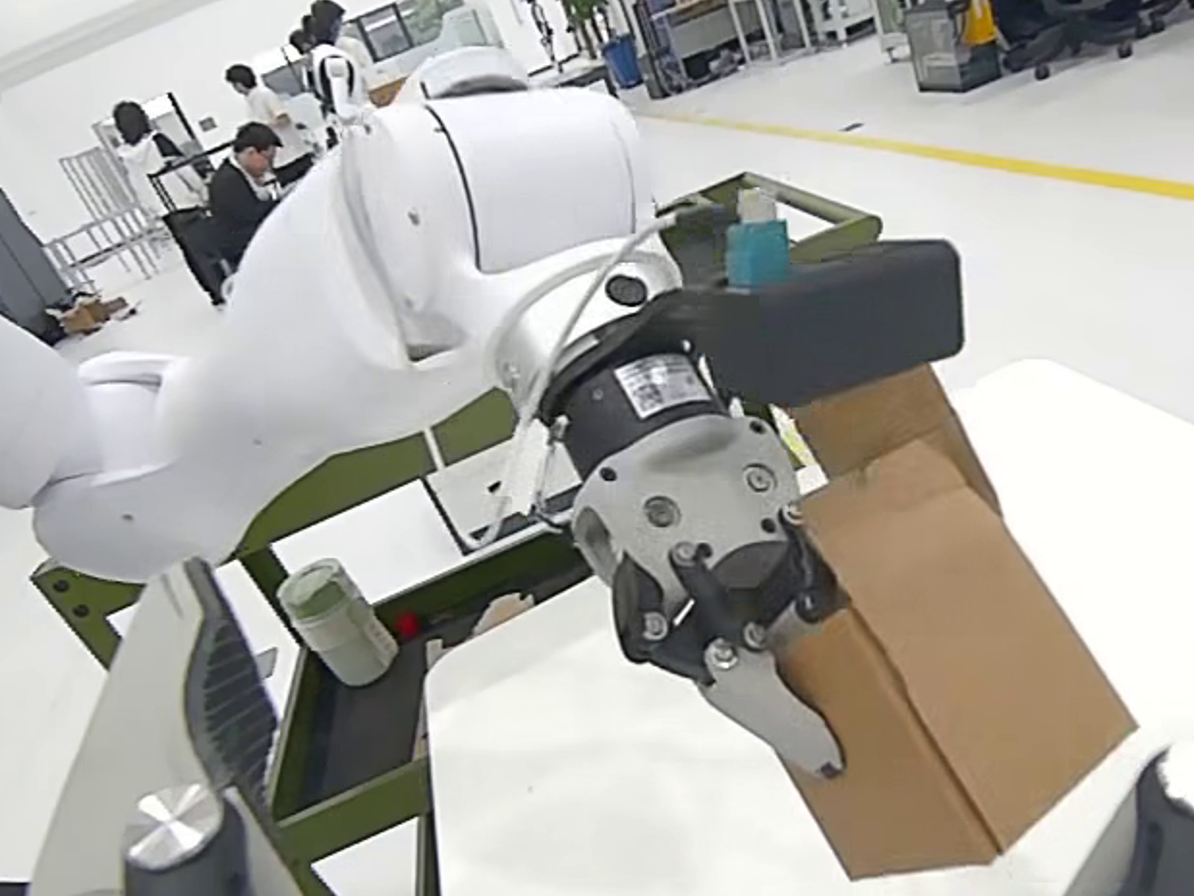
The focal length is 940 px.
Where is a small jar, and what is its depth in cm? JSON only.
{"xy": [337, 615], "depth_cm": 100.9}
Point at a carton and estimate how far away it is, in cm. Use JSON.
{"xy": [966, 663], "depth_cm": 28.1}
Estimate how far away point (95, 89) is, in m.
5.838
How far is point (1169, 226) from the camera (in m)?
2.566
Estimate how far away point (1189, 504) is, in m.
0.599
